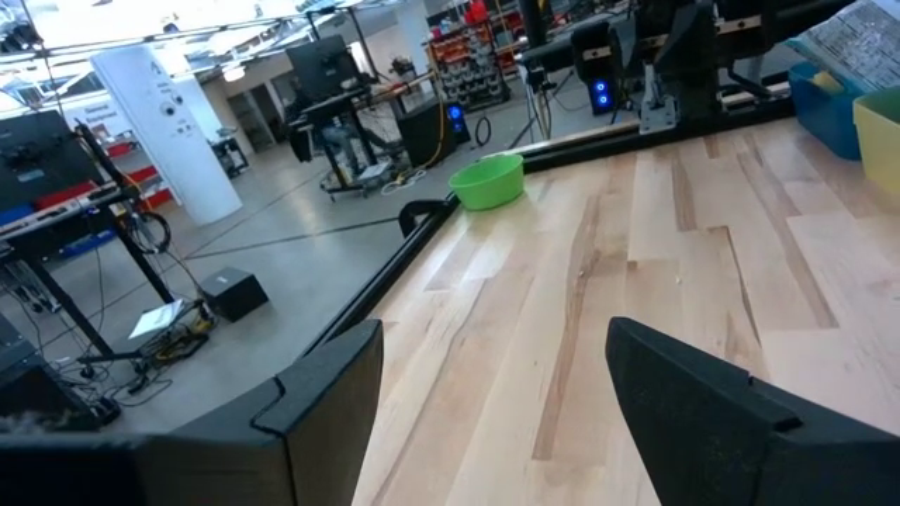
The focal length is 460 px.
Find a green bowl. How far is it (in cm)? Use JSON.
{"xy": [490, 182], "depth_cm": 67.7}
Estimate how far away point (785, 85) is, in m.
0.643
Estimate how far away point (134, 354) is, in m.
2.954
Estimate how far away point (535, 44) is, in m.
1.249
